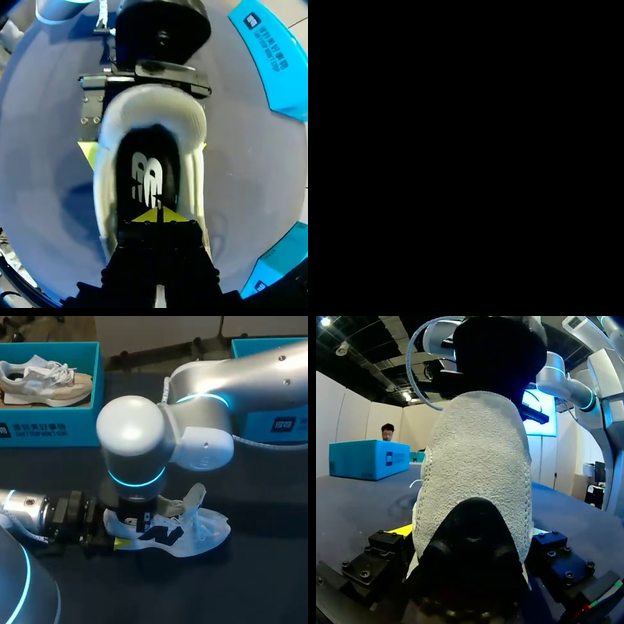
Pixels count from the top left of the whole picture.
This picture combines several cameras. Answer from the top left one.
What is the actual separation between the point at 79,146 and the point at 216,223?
0.233m

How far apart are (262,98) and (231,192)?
22.0 centimetres

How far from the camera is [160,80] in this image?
0.109 meters

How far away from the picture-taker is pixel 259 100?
203 millimetres

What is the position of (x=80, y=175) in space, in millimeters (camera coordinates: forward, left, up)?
(153, 95, -27)

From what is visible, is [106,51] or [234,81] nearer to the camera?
[106,51]

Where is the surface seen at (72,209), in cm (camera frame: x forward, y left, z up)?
(14.9, 11.2, -7.4)

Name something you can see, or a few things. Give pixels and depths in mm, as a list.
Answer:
- dark insole [149,161]: 120 mm

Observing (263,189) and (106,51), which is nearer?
(106,51)

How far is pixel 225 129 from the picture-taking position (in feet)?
0.609

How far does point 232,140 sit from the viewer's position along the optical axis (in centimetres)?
18.7

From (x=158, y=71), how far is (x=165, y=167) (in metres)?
0.087

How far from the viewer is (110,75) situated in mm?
107

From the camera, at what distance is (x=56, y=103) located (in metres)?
0.147

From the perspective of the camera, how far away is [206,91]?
121mm

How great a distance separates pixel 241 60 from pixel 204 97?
8.67 inches

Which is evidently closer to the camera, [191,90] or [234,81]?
[191,90]

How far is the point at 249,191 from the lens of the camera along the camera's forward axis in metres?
0.193
